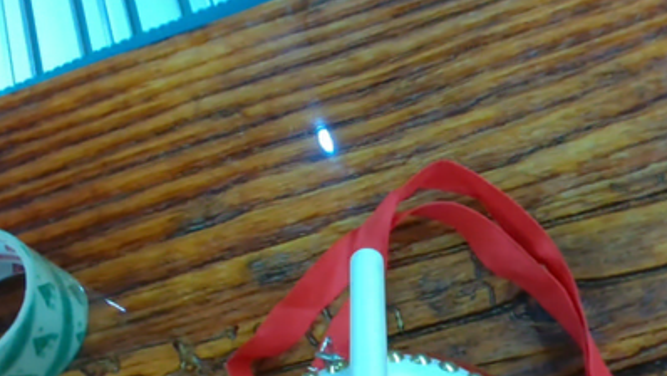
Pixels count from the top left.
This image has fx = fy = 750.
- What's the camera depth reading for the surface at (567, 67)? Roughly is fine. Write numbers in words.
- fifty centimetres
- What's the camera depth reading for the surface at (96, 254)? Roughly is fine. Write numbers in words.
- fifty-one centimetres
- What's the camera depth reading for the surface at (649, 185)? Roughly is fine. Write numbers in words.
- forty-five centimetres
- What's the camera depth reading for the surface at (614, 150)? Roughly is fine. Write numbers in words.
- forty-seven centimetres
- What's the camera depth reading for the surface at (573, 126)? Roughly is fine. Write numbers in words.
- forty-eight centimetres
- What's the camera depth reading for the surface at (548, 266)? Roughly is fine. Write numbers in words.
- forty-three centimetres
- Give me the range from the camera to the surface at (151, 323). Roughly is fine. Write numbers in words.
- forty-eight centimetres
